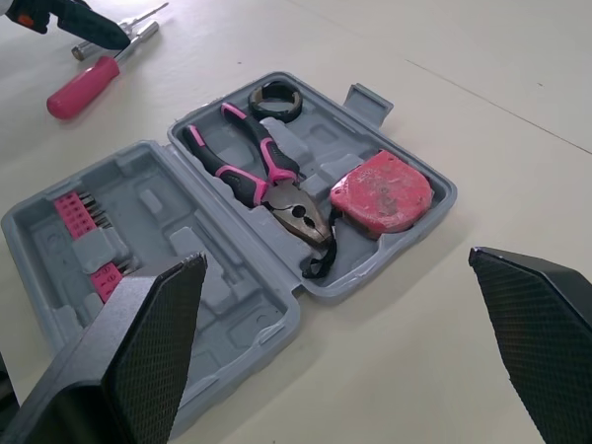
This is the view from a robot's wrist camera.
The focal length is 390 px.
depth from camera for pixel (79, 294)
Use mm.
239
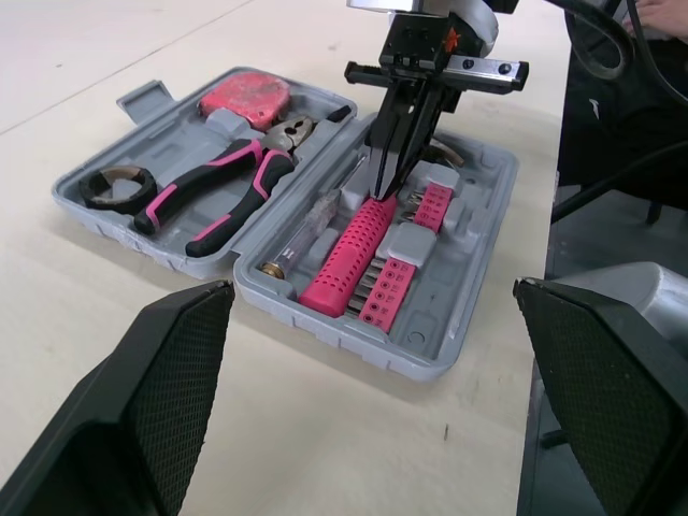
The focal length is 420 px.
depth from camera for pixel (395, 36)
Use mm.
234
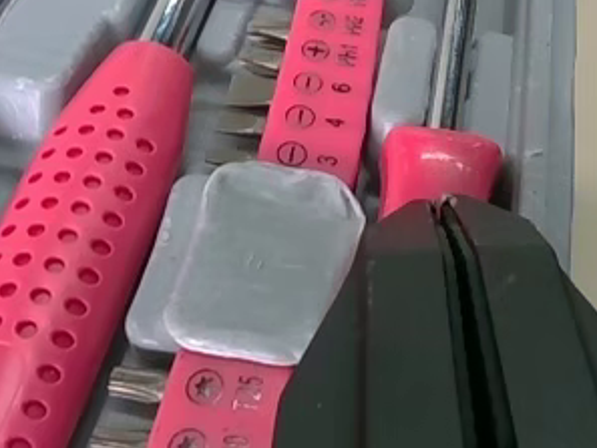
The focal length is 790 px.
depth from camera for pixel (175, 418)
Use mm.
101
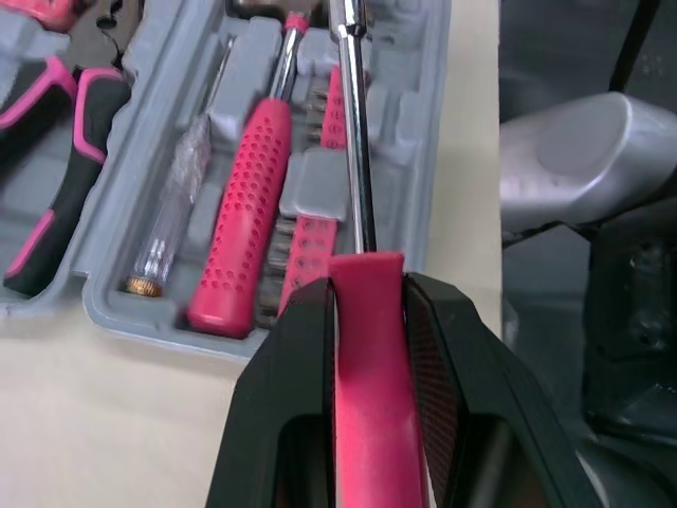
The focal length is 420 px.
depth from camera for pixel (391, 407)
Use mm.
93
